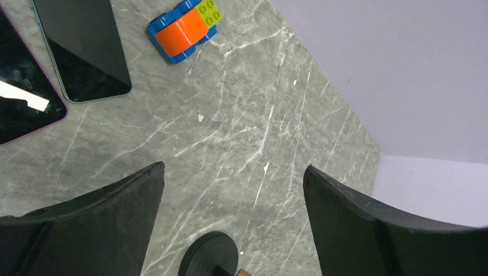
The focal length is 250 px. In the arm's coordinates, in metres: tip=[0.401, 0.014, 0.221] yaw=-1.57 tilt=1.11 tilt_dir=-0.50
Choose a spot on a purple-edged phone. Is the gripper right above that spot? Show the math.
Purple-edged phone: pixel (23, 98)
Where the gripper would land: (118, 154)
Offset right in the image: about -0.088 m
Offset up in the image: about 0.056 m
Image right, in the arm's axes = (cos(yaw), sin(yaw)) = (cos(-1.57), sin(-1.57)) = (0.001, -1.000)
Image up, in the arm's axes = (-sin(yaw), cos(yaw)) = (1.000, 0.001)
Move = offset right * image right + offset up * image up = -0.088 * (0.001, -1.000) + 0.056 * (1.000, 0.001) = (0.056, 0.088) m
Target = tip + move = (0.401, 0.014) + (0.056, 0.088) = (0.457, 0.102) m
Distance to move = sqrt(0.056^2 + 0.088^2) = 0.104 m
Lined up (within 0.02 m)? 0.104 >= 0.02, so no
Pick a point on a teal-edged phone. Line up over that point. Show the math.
Teal-edged phone: pixel (86, 49)
Where the gripper would land: (118, 154)
Offset right in the image: about -0.039 m
Offset up in the image: about 0.114 m
Image right, in the arm's axes = (cos(yaw), sin(yaw)) = (cos(-1.57), sin(-1.57)) = (0.001, -1.000)
Image up, in the arm's axes = (-sin(yaw), cos(yaw)) = (1.000, 0.001)
Move = offset right * image right + offset up * image up = -0.039 * (0.001, -1.000) + 0.114 * (1.000, 0.001) = (0.114, 0.039) m
Target = tip + move = (0.401, 0.014) + (0.114, 0.039) = (0.515, 0.053) m
Distance to move = sqrt(0.114^2 + 0.039^2) = 0.120 m
Lined up already (within 0.02 m)? 0.120 >= 0.02, so no
